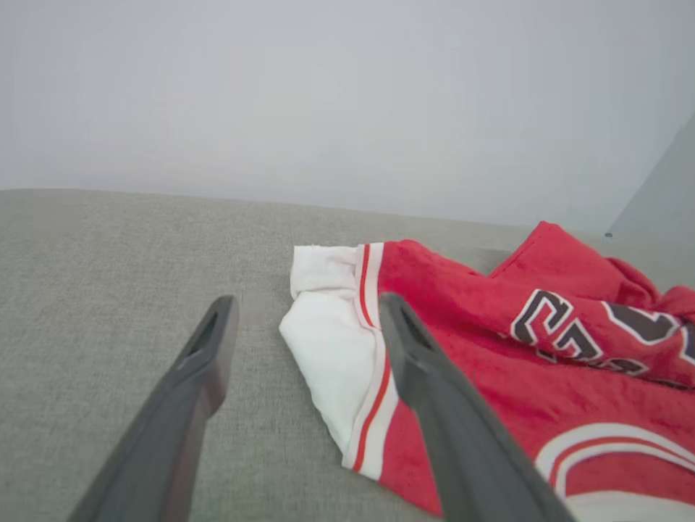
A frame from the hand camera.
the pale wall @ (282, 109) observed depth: 18.5 inches
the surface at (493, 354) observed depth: 9.1 inches
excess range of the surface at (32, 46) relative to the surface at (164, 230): 2.3 inches
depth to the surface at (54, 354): 7.5 inches
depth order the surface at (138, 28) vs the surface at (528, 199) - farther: The surface at (528, 199)
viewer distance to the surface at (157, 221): 12.5 inches
